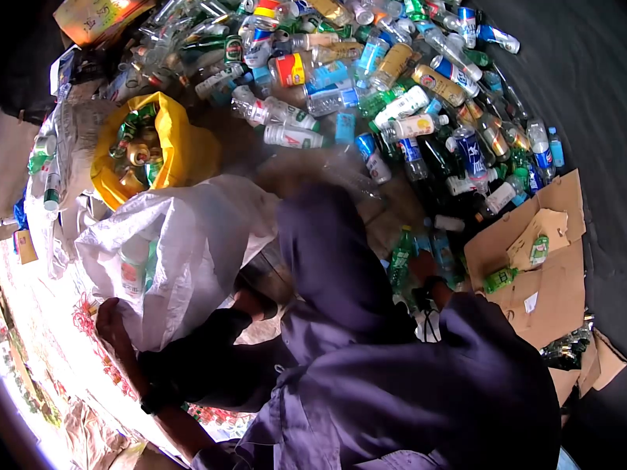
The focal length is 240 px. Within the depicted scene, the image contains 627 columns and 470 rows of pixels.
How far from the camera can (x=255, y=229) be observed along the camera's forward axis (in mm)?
636

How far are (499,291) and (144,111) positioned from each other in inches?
55.06

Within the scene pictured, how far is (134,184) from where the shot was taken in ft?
1.862

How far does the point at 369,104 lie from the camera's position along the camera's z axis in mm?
682

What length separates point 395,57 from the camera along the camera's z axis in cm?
51.4

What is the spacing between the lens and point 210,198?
1.689 ft

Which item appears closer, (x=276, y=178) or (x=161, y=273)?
(x=161, y=273)

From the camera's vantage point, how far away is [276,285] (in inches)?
31.10

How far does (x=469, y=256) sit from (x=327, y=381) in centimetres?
62.6

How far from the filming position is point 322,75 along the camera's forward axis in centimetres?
59.7

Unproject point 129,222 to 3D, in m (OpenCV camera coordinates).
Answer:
(-0.296, -0.020, 0.304)

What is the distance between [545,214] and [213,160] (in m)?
1.173

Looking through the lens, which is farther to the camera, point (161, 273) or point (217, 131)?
point (217, 131)

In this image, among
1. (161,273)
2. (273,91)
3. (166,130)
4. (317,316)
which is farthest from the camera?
(273,91)

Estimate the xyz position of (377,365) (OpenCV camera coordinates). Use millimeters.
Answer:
(78, 169, 272)

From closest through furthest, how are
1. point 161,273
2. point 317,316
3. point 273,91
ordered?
point 161,273
point 317,316
point 273,91

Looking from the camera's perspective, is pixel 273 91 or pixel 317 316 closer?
pixel 317 316

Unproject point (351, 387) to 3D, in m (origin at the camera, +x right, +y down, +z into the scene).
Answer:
(0.040, 0.180, 0.240)

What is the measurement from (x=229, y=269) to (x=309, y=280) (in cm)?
24.8

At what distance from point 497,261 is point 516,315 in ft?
1.063

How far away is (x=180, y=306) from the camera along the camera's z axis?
1.192 feet

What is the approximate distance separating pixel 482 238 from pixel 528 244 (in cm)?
23.9

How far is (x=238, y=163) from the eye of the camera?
0.742 m
